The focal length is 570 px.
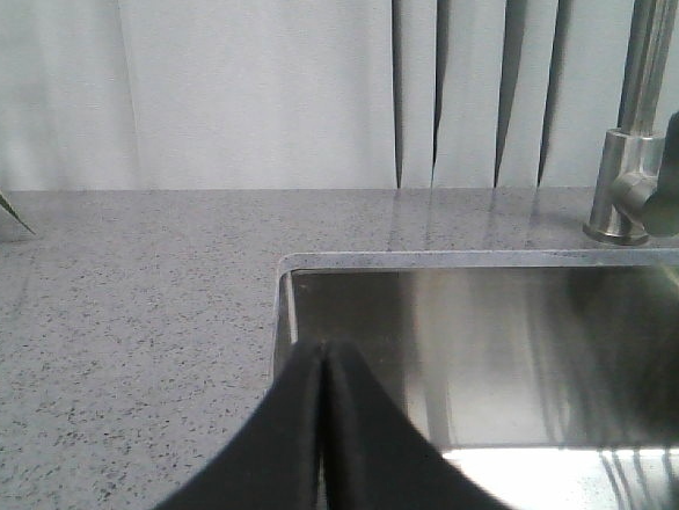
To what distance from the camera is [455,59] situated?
0.557 m

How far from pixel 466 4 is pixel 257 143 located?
0.245 meters

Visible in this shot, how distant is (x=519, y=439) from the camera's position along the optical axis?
1.701 ft

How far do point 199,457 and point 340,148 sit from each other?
0.399 meters

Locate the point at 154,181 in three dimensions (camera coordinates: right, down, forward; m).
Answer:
(-0.200, -0.080, 0.614)

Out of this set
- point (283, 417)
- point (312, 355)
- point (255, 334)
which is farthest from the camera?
point (255, 334)

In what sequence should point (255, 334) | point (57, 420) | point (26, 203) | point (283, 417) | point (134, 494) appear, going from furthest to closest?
point (26, 203) → point (255, 334) → point (57, 420) → point (134, 494) → point (283, 417)

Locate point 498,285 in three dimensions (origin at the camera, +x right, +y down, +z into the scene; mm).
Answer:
(130, 25, 473)

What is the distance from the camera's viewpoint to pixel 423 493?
0.222ft

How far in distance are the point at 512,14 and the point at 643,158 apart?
192 millimetres

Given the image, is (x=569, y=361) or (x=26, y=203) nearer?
(x=569, y=361)

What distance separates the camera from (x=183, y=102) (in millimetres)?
574

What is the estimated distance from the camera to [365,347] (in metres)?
0.455

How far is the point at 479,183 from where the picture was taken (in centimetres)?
61.5

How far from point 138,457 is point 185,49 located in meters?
0.416

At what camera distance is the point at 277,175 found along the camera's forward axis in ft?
2.010

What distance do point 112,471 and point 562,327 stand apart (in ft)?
1.235

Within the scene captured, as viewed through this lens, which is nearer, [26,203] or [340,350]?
[340,350]

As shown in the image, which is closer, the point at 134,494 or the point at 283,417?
the point at 283,417

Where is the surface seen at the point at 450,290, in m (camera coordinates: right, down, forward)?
(0.090, 0.029, 0.469)

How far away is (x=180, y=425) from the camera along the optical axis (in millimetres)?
279

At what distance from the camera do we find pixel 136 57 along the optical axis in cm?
55.2

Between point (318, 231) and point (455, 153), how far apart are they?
0.607 feet
